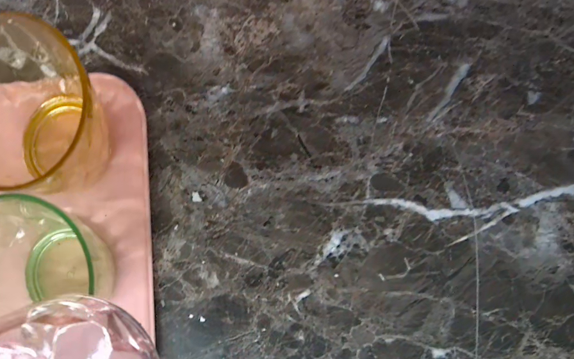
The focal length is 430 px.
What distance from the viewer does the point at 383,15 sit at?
33.1 cm

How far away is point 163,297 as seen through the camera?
0.282 m

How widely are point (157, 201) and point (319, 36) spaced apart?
151mm

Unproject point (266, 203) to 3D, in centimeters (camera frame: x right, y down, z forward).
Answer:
(-1.6, 1.7, 30.2)

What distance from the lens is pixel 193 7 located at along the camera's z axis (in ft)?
1.033

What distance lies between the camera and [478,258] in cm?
31.6

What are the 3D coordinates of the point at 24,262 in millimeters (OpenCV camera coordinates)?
(-183, 52, 265)

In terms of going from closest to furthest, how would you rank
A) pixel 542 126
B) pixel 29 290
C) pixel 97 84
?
pixel 29 290, pixel 97 84, pixel 542 126

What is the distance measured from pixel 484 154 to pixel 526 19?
84 millimetres

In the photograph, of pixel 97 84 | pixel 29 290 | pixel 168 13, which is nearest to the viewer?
pixel 29 290

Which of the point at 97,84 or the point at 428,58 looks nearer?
the point at 97,84

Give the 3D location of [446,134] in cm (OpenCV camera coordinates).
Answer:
(9.8, -2.4, 32.5)

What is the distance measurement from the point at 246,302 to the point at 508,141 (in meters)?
0.195

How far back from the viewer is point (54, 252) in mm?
271

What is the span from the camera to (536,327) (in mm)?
315

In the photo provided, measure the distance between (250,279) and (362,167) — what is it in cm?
10.2

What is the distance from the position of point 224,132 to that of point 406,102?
0.396ft

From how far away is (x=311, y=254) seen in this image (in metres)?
0.301

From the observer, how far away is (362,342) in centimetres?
29.7

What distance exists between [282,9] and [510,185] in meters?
0.183

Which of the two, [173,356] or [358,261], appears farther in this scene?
[358,261]

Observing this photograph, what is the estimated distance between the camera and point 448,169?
322 mm
